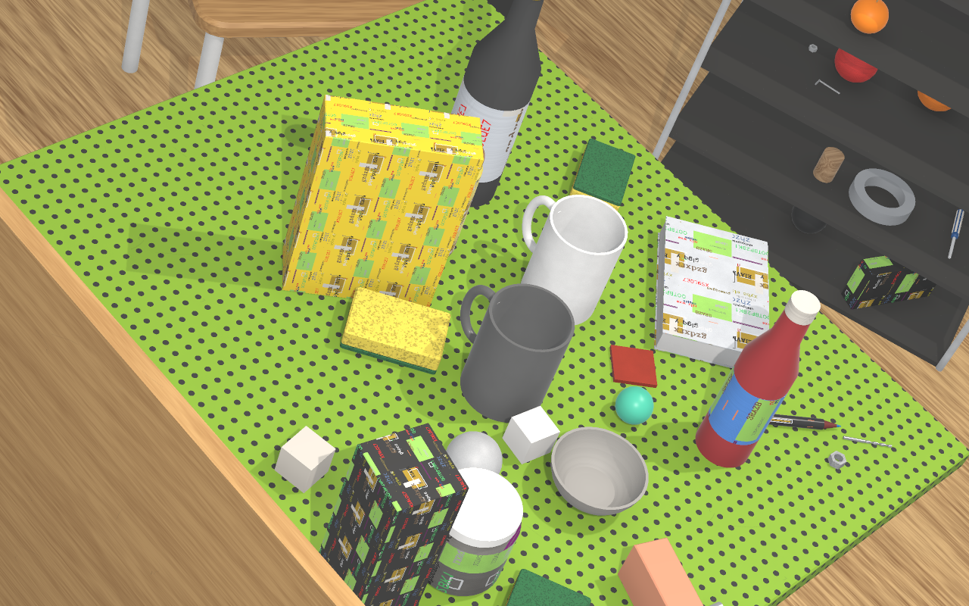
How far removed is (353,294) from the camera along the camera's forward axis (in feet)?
6.58

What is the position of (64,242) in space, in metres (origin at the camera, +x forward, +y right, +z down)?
(1.959, -0.428, -0.062)

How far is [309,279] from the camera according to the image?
1983 millimetres

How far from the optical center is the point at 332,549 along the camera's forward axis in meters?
1.72

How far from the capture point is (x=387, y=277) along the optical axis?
1.99 metres

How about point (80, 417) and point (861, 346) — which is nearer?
point (80, 417)

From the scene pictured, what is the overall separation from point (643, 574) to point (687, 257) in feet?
1.49

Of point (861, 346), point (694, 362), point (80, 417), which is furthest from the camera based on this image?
point (861, 346)

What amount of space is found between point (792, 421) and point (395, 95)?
1.960 feet

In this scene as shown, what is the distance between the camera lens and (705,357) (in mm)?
2083

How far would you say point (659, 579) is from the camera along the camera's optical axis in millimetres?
1808

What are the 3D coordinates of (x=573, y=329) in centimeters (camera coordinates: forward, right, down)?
(190.5, 8.8, 2.7)

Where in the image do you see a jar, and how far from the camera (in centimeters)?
(479, 535), 173.5 centimeters

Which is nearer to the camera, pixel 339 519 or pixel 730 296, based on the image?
pixel 339 519

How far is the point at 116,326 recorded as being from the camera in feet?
5.46

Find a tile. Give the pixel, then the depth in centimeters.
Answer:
(633, 366), 204.7 centimeters

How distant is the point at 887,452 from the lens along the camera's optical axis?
2068mm

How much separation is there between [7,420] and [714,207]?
1.88 metres

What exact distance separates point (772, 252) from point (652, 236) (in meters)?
1.31
